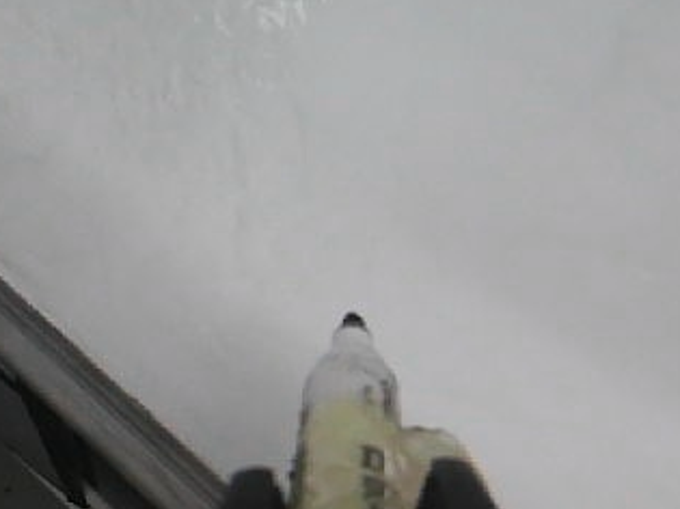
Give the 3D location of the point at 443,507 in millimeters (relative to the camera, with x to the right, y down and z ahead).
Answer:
(10, 24, 100)

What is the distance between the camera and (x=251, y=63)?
11.41 inches

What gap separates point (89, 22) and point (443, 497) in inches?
9.61

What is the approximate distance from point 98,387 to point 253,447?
0.054 m

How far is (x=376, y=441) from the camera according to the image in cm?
12.7

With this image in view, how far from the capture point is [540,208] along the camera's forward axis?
0.842ft

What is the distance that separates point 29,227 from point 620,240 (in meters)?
0.180

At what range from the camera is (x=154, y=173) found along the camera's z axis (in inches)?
12.03

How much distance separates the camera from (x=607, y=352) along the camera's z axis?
0.252 metres

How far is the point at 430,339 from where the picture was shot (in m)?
0.271

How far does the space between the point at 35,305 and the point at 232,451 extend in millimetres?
80

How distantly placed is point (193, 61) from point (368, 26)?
0.054 metres

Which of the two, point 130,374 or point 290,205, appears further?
point 130,374

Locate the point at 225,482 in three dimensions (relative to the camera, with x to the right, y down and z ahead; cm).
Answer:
(-3.3, 6.5, 30.2)

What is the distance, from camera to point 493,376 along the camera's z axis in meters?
0.265

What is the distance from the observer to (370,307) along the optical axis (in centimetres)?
27.9

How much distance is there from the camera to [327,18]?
27.9 cm

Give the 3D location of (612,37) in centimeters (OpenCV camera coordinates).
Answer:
(6.4, -5.1, 24.7)

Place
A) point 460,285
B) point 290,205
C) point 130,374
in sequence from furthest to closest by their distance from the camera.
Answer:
point 130,374 > point 290,205 > point 460,285

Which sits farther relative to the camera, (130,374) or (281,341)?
(130,374)

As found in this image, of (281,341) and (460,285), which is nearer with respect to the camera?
(460,285)

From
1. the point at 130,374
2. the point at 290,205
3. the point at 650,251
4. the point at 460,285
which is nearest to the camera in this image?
the point at 650,251

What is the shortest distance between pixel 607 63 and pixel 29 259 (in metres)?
0.184
